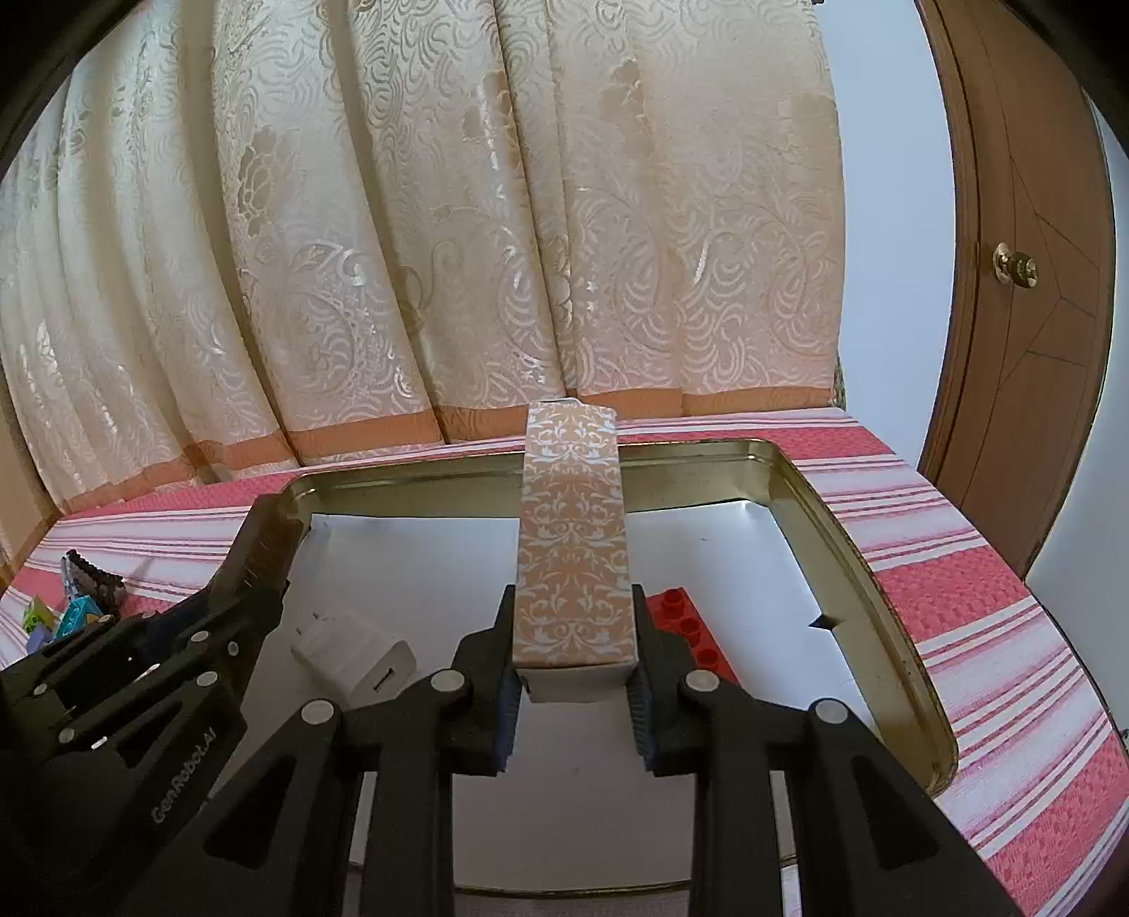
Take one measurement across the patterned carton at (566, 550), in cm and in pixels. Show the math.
True size ≈ 2.4 cm
Edge pixels: (518, 550), (627, 550)
Apparent size = 627 − 518 = 109 px
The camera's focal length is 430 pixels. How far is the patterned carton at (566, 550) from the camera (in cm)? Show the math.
Depth = focal length × true size / apparent size = 430 × 2.4 / 109 = 9.5 cm
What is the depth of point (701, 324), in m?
0.320
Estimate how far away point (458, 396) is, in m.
0.351
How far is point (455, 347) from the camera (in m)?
0.326
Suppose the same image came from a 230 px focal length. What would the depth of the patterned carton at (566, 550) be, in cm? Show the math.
Depth = focal length × true size / apparent size = 230 × 2.4 / 109 = 5.1 cm
